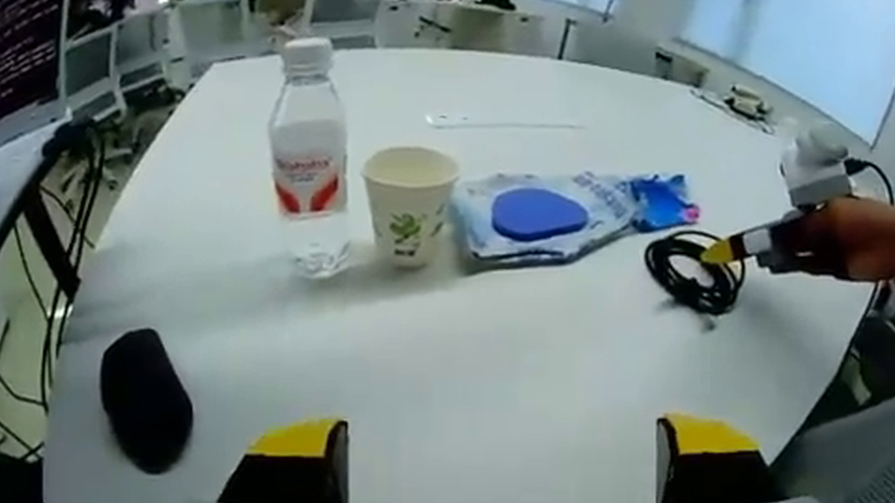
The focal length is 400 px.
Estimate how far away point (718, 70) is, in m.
2.279
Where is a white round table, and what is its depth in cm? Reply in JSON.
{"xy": [511, 367], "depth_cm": 26.1}
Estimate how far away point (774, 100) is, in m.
1.997
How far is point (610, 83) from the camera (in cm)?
111.5
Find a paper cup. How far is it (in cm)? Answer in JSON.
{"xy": [410, 202], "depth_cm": 27.3}
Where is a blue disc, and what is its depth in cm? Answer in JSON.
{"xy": [539, 214], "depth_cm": 39.7}
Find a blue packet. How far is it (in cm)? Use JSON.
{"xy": [658, 199], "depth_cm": 48.9}
